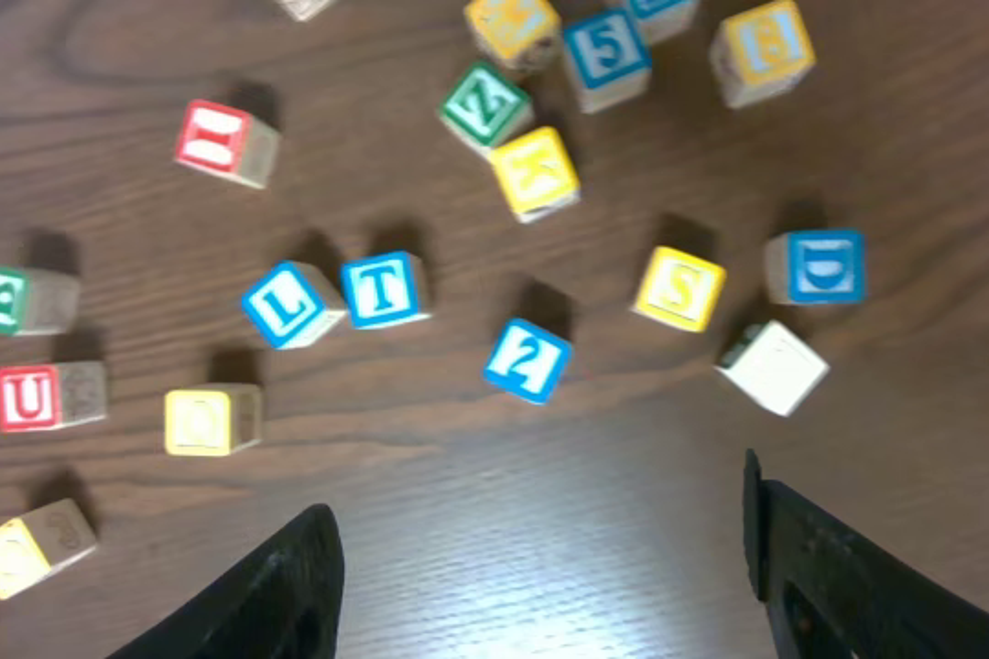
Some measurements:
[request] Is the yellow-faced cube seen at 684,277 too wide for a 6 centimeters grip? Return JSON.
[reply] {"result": false}
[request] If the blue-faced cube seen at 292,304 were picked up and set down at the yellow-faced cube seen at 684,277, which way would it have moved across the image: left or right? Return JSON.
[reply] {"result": "right"}
